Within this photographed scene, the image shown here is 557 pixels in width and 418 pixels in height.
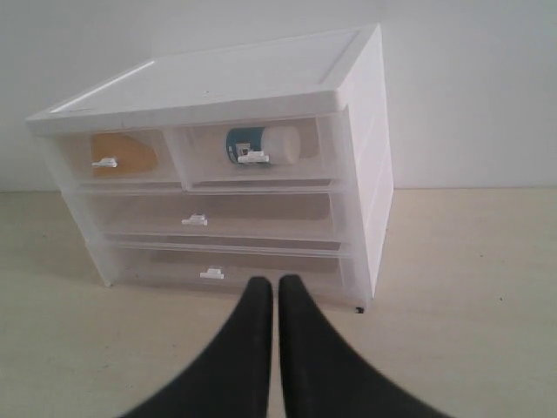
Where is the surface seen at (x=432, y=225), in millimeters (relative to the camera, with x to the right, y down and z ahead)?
(198, 46, 548)

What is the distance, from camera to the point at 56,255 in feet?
2.205

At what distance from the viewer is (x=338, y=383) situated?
6.8 cm

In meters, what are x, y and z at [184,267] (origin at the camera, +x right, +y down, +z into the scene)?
(-0.110, 0.093, 0.514)

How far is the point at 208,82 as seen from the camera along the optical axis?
0.463 metres

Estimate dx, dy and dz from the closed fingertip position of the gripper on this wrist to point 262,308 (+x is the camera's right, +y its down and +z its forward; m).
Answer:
(-0.003, -0.005, -0.024)

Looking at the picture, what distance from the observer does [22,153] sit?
891 millimetres

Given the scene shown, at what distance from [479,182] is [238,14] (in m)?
0.401

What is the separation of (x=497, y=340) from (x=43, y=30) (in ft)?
2.526

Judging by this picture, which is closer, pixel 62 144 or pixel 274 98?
pixel 274 98

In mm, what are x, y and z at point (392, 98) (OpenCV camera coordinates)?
(154, -121, 572)

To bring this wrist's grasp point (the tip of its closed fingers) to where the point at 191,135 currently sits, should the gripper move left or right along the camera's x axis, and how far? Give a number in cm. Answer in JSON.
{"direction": "left", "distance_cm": 8.3}

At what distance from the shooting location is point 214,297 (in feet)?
1.674

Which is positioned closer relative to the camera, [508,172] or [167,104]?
[167,104]

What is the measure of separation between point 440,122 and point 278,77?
0.261 meters

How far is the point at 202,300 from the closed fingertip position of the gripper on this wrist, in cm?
41.2

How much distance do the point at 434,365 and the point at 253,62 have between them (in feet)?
1.206

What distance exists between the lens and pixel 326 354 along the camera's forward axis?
0.256 ft

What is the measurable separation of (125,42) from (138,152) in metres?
0.298

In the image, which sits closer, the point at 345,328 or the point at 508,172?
the point at 345,328

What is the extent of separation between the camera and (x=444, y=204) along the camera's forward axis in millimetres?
585

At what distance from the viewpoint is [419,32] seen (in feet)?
1.703

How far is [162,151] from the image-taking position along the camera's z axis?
44.1 cm

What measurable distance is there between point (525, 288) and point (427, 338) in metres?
0.118

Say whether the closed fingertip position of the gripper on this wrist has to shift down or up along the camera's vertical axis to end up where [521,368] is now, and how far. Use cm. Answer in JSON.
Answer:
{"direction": "down", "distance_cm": 11.6}
